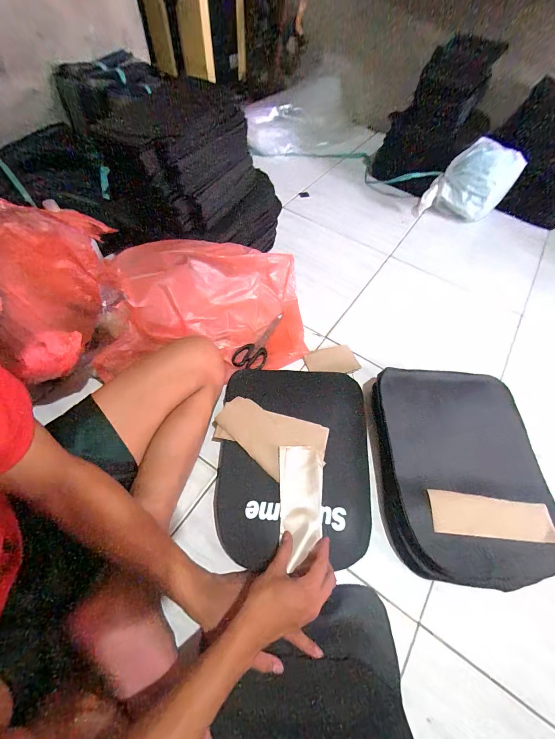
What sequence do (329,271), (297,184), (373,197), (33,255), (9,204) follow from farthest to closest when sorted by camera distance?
(297,184) > (373,197) > (329,271) > (33,255) > (9,204)

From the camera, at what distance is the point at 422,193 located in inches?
38.40

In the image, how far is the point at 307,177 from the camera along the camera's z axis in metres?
1.130

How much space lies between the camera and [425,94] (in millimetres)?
797

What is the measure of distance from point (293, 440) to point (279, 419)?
0.047 m

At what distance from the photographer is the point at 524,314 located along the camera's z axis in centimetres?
80.1

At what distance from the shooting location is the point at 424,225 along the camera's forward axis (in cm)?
98.9

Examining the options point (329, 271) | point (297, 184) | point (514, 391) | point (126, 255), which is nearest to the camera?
point (126, 255)

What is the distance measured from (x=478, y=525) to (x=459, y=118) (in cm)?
99.4

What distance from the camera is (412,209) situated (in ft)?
3.183

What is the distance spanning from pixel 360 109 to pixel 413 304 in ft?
2.345

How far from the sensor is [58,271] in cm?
50.7

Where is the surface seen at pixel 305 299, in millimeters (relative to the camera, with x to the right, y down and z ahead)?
(77, -185, 813)

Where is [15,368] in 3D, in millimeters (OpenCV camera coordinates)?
(-408, 0, 479)

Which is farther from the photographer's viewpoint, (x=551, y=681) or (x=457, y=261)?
(x=457, y=261)

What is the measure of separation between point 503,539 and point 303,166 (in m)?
1.214

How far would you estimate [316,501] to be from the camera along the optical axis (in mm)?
512

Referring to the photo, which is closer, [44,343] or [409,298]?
[44,343]

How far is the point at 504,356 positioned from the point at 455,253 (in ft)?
1.626

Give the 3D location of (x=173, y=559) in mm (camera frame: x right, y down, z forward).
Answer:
(-140, 259, 411)

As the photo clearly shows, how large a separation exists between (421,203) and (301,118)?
0.492 metres

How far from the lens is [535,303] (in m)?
0.852
